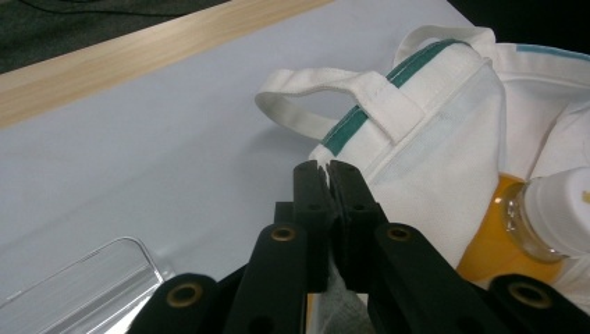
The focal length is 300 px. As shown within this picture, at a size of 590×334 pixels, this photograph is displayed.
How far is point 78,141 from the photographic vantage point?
246 mm

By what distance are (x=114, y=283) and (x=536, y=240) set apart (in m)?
0.245

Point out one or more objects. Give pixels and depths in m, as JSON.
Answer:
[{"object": "orange bottle", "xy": [550, 217], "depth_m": 0.108}]

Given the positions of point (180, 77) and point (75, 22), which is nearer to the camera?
point (180, 77)

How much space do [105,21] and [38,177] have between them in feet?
3.567

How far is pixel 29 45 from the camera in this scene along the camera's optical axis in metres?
0.970

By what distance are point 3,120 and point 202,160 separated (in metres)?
0.175

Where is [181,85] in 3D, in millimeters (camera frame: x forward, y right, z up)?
(284, -107, 77)

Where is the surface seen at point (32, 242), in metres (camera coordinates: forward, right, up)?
(0.211, -0.185, -0.053)

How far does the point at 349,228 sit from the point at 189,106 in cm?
23.9

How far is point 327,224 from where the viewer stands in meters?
0.080

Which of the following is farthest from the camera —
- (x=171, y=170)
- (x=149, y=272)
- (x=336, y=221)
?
(x=171, y=170)

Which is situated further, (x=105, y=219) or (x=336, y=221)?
(x=105, y=219)

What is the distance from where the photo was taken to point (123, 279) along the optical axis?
21.1 cm

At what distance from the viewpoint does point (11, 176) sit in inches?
8.92

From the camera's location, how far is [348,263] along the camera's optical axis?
7.9 cm

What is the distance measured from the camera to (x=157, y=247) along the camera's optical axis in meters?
0.225

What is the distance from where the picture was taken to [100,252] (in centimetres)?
21.5
